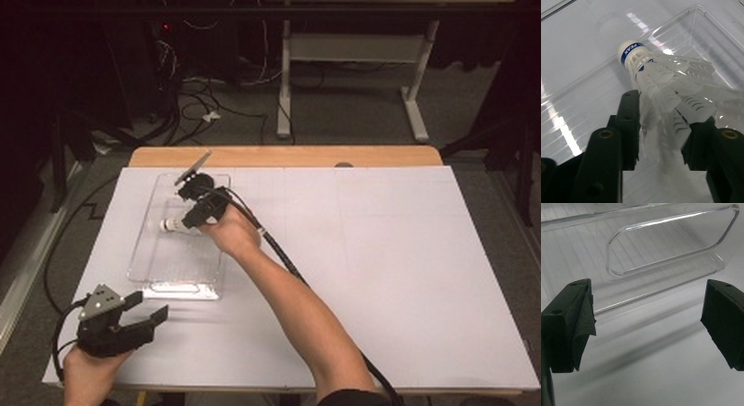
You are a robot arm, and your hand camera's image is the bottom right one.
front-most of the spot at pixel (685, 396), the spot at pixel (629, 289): the spot at pixel (685, 396)
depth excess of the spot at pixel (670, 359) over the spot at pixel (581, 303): 4.9 cm
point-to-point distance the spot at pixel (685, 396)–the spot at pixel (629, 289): 8.7 cm
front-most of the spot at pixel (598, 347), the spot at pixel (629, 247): the spot at pixel (598, 347)
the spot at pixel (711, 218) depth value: 23.6 cm
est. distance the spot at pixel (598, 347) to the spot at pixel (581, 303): 5.5 cm
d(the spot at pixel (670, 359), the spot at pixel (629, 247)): 10.9 cm
